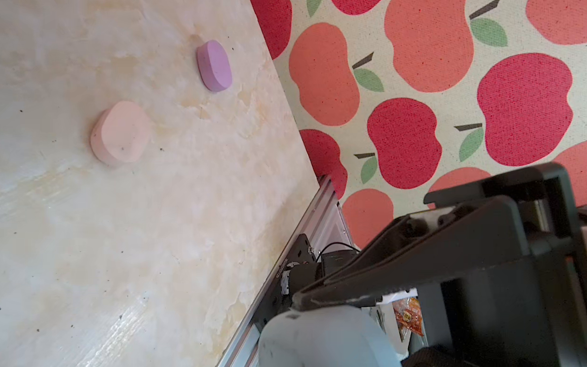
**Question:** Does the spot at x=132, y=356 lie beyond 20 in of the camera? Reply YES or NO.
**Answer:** NO

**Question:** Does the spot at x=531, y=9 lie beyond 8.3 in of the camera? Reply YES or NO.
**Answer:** YES

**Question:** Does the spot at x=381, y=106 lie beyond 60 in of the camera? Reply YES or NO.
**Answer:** NO

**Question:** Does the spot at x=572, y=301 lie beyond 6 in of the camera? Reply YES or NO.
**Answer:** NO

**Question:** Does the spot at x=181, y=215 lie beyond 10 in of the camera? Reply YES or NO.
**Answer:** YES

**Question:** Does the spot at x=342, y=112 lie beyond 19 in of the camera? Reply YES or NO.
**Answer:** YES

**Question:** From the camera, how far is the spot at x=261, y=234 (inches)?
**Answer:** About 18.9 in from the camera.

